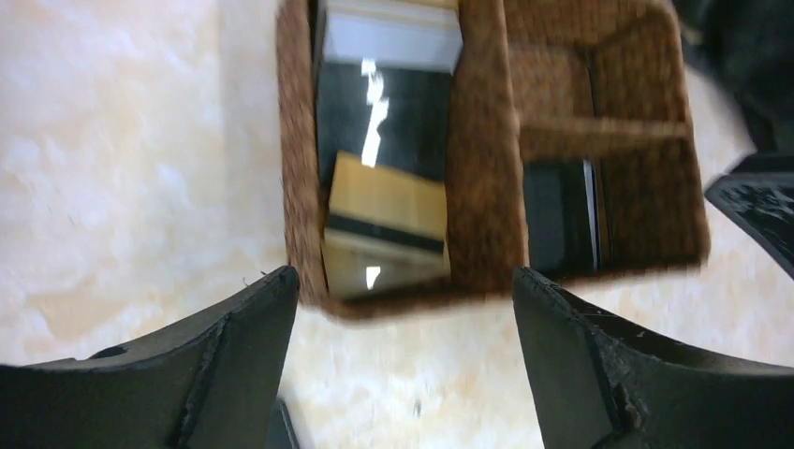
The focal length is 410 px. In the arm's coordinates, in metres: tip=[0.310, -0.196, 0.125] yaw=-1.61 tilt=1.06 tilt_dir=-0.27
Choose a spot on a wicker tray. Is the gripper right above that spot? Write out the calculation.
Wicker tray: pixel (569, 89)
Spot straight below the gripper: (337, 280)
Offset right in the picture ≈ 0.191 m
Offset up in the picture ≈ 0.161 m
Picture right, in the arm's axes = (cos(yaw), sin(yaw)) = (cos(-1.61), sin(-1.61)) = (-0.039, -0.999)
Picture up, in the arm's axes = (-sin(yaw), cos(yaw)) = (0.999, -0.039)
Move = offset right × picture right + offset up × picture up = 0.191 × (-0.039, -0.999) + 0.161 × (0.999, -0.039) = (0.153, -0.197) m
Goal = tip + move = (0.310, -0.196) + (0.153, -0.197) = (0.463, -0.393) m
Length of the move = √(0.153² + (-0.197)²) = 0.249 m
Lined up (within 0.02 m)? 0.249 ≥ 0.02, so no
